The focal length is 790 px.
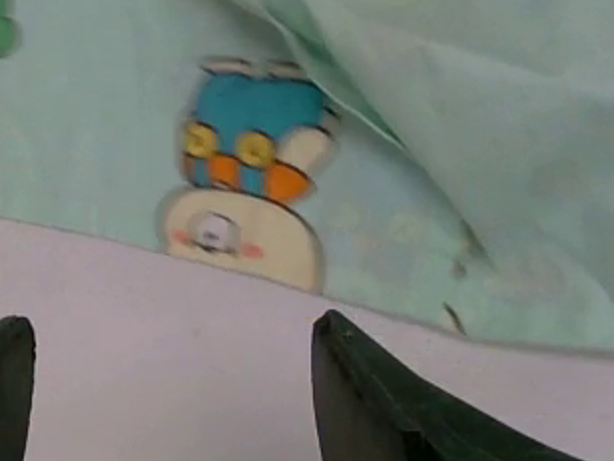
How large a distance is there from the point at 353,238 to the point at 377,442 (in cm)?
20.7

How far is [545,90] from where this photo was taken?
28.4 centimetres

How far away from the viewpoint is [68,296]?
0.332 m

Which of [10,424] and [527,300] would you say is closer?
[10,424]

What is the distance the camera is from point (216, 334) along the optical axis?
0.317 meters

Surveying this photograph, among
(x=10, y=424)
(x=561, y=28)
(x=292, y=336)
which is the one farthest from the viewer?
(x=292, y=336)

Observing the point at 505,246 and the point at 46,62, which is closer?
the point at 505,246

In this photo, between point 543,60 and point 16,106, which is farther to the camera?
point 16,106

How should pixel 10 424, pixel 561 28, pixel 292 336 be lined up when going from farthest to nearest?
pixel 292 336
pixel 561 28
pixel 10 424

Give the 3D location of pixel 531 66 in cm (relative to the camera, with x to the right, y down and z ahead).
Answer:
(7.7, -5.7, 28.5)

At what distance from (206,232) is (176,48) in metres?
0.074

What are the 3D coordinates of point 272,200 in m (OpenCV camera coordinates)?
(-0.014, -0.012, 0.308)

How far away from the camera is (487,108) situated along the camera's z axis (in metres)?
0.289

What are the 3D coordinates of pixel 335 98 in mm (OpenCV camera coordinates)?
(10, -48, 294)

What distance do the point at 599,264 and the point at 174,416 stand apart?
172mm

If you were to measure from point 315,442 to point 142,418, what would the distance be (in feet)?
0.245

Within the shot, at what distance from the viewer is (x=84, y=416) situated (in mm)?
335

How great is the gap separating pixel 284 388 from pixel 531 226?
110 millimetres

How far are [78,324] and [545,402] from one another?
0.187 metres

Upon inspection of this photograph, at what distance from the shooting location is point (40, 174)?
0.330m

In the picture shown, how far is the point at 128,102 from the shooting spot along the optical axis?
31.8 centimetres

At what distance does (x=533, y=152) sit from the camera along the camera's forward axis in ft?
0.940

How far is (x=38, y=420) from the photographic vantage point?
0.340 m
